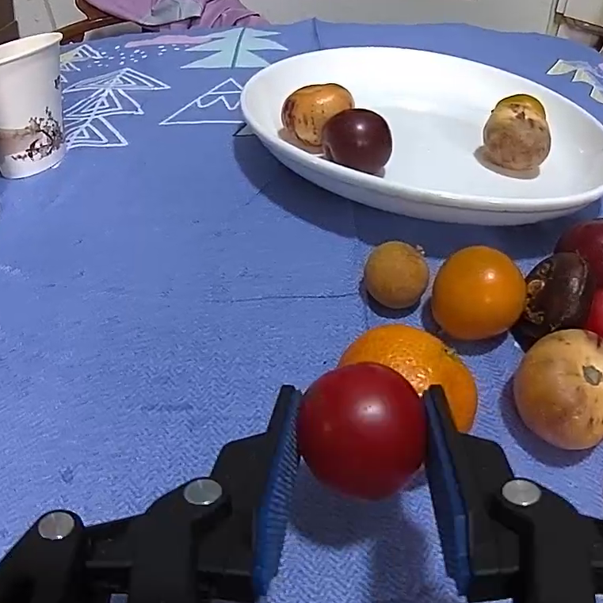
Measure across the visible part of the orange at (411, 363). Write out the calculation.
Real size ≈ 4.3 cm
Endpoints: (359, 336), (478, 398)
Size in the image = √((478 − 359)² + (398 − 336)²) = 134 px
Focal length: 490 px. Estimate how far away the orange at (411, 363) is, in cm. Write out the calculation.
Depth = focal length × real size / size in the image = 490 × 4.3 / 134 = 15.7 cm
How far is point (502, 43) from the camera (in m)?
0.600
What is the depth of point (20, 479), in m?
0.128
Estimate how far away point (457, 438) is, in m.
0.097
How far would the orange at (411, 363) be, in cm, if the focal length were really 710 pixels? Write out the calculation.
Depth = focal length × real size / size in the image = 710 × 4.3 / 134 = 22.8 cm
